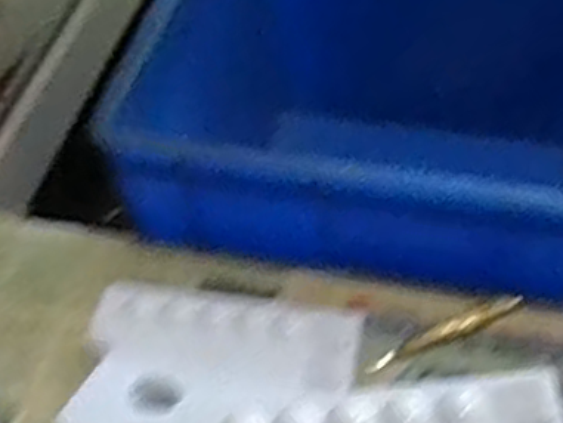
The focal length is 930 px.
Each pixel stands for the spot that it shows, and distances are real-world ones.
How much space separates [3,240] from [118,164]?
14.7cm

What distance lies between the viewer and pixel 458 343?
2.703 feet

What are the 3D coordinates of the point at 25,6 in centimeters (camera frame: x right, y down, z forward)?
(-29.5, -23.7, 113.8)

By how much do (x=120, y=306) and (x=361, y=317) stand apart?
217 mm

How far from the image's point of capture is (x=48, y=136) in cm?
142.0

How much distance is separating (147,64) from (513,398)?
0.567 meters

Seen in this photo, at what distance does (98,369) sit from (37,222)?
0.208 meters

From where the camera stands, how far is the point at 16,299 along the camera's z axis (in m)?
0.889

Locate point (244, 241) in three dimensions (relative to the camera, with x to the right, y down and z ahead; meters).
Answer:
(-0.034, 0.030, 0.912)

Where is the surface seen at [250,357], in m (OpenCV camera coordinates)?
(-0.026, 0.126, 0.803)

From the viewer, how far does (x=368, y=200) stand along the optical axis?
0.847m

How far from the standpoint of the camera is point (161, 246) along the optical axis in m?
0.926

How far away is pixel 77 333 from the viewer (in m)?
0.851

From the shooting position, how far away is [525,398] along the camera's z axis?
0.564m

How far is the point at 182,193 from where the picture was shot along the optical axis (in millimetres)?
895

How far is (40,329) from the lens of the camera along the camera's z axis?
861 mm

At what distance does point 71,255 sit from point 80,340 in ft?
0.340
